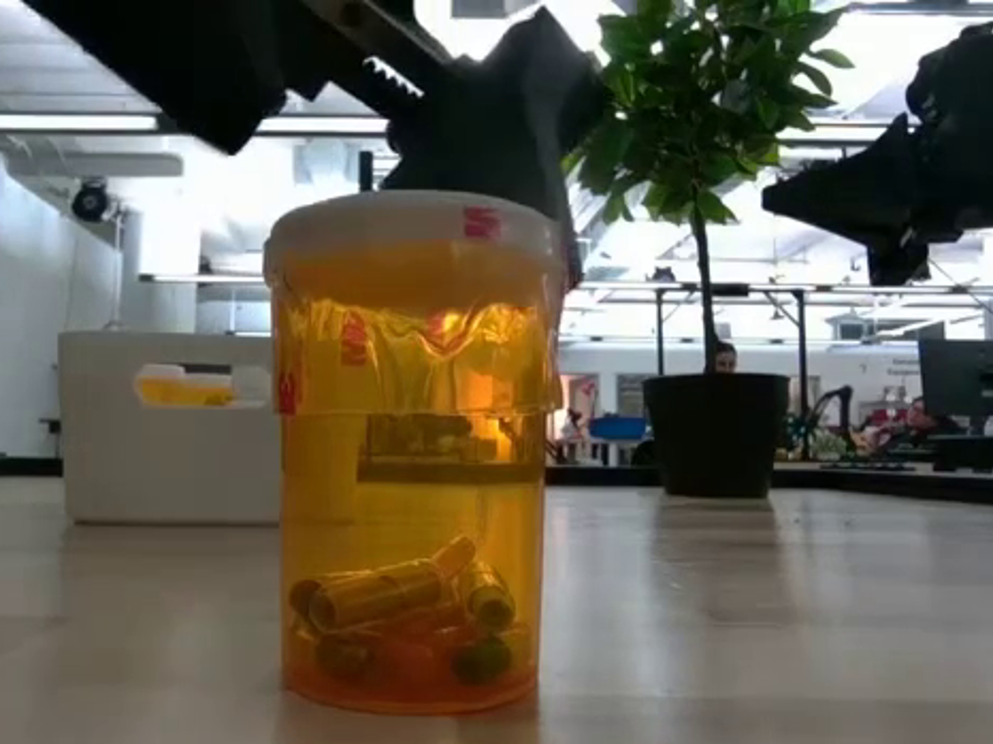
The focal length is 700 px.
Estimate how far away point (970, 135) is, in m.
0.326
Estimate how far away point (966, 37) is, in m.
0.384
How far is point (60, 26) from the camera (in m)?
0.107
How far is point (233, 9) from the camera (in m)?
0.087
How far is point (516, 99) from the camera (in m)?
0.166
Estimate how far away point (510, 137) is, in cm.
16.3
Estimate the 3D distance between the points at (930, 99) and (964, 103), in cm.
11.6
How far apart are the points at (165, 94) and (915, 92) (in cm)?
51.6
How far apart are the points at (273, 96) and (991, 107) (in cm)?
39.0
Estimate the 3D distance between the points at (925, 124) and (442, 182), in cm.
43.0
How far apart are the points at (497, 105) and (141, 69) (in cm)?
9.8
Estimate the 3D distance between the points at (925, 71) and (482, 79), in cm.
39.3
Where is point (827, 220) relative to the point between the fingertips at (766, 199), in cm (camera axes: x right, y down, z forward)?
3.1, 1.7, -1.3
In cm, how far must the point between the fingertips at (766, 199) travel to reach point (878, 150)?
6.3
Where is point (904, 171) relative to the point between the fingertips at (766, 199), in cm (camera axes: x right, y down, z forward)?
4.5, 0.1, -6.0
